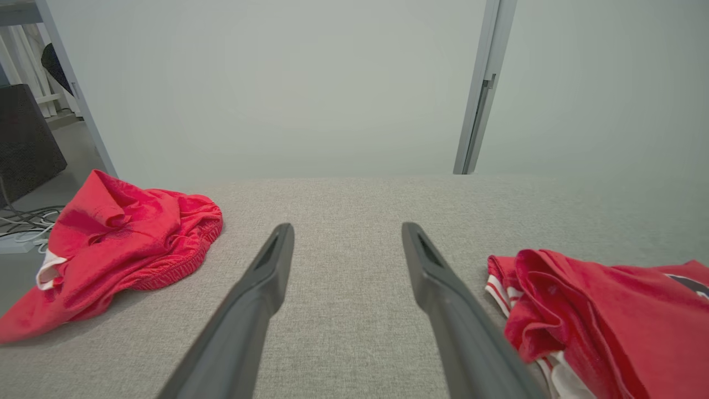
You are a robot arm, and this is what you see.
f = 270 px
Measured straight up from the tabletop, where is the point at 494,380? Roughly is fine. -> 134 mm
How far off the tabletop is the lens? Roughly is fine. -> 191 mm
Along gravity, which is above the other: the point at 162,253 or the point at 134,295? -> the point at 162,253
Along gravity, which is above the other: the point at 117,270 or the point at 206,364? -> the point at 206,364
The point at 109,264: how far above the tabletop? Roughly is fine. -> 42 mm
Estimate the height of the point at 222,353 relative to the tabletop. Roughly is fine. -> 136 mm
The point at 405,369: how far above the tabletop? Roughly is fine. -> 0 mm
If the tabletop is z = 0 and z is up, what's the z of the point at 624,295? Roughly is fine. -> 43 mm
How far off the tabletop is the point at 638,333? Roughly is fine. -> 35 mm
